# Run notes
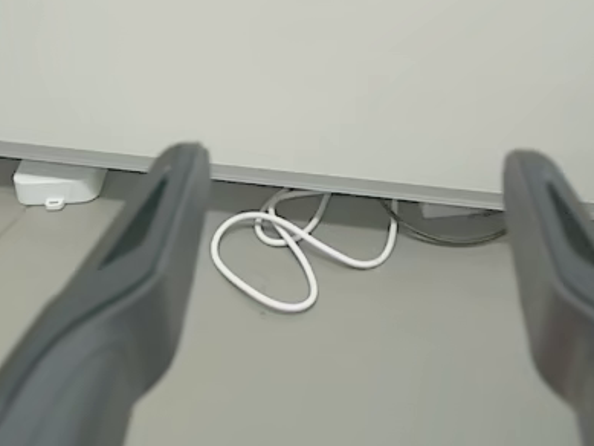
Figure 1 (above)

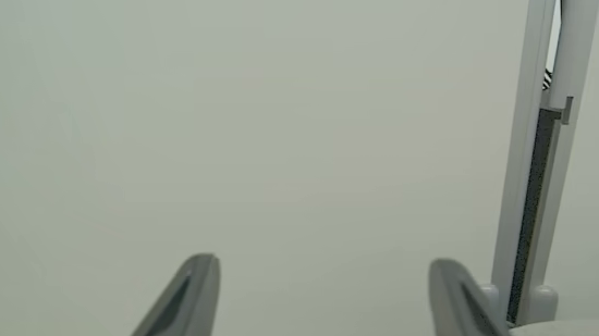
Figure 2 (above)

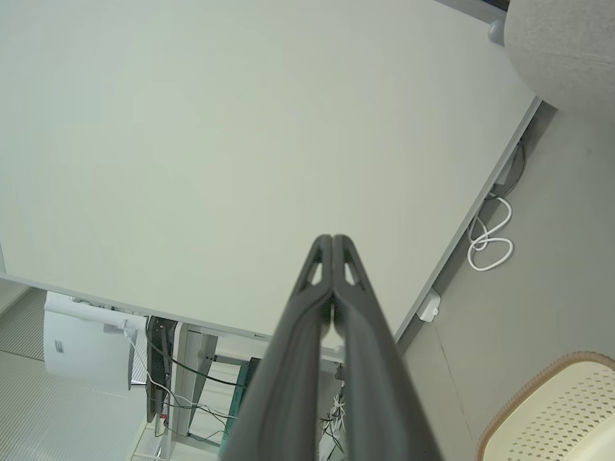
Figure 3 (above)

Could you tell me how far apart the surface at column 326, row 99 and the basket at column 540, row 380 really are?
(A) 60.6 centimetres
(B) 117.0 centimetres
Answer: A
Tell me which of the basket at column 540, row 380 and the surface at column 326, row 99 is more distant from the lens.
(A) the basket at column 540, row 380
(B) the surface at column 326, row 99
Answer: B
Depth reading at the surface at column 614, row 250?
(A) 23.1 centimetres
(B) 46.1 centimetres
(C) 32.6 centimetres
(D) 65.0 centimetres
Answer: B
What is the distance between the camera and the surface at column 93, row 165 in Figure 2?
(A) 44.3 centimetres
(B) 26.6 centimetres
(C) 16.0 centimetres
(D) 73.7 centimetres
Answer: D
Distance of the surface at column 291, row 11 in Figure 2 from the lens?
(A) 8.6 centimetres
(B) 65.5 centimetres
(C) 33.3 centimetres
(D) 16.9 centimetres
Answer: B
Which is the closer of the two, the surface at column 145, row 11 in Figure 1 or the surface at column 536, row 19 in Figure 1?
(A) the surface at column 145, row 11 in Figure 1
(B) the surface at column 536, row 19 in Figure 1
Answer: B
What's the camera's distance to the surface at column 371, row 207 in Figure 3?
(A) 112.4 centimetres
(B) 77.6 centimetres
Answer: B
